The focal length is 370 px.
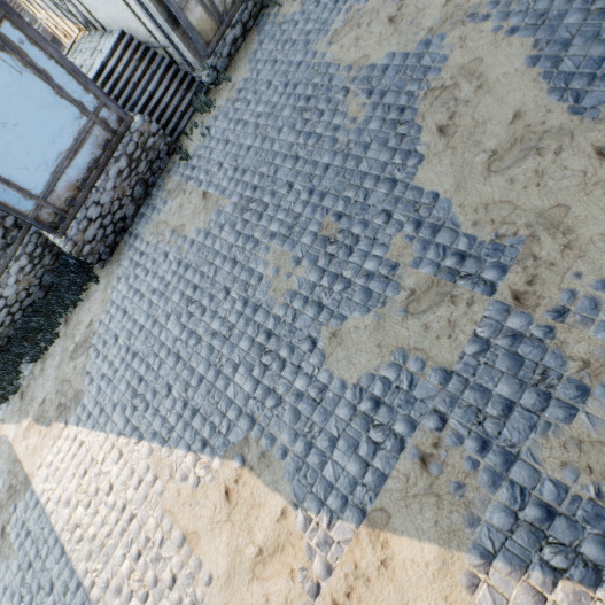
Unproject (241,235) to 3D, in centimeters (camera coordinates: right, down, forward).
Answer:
(-113, -121, 680)

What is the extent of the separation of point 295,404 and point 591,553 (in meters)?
3.43

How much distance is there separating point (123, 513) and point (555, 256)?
734cm

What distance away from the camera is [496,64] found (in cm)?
564

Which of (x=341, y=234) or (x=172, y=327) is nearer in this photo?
(x=341, y=234)

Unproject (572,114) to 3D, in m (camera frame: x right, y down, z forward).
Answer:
(3.40, -2.37, 4.91)

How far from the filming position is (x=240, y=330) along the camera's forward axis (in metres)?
6.08

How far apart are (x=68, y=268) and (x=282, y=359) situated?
21.2ft

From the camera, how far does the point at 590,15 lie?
5.26 m

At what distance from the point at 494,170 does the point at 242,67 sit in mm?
6311

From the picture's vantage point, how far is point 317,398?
5085 millimetres

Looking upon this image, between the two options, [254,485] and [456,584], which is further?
[254,485]

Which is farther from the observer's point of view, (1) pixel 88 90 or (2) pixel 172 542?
(1) pixel 88 90

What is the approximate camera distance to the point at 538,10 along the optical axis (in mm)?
5641

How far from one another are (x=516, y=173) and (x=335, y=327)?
10.1ft

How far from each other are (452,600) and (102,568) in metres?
5.38

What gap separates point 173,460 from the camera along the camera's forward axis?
5.79 meters

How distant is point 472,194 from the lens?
512 cm

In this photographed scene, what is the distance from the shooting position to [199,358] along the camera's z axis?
627cm

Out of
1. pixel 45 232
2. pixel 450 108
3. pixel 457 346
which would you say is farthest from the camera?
pixel 45 232

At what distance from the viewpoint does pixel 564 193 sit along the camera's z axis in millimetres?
4620

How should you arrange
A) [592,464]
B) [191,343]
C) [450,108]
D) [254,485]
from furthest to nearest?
[191,343] → [450,108] → [254,485] → [592,464]

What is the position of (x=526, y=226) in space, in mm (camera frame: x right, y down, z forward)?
(2741, -915, 4675)
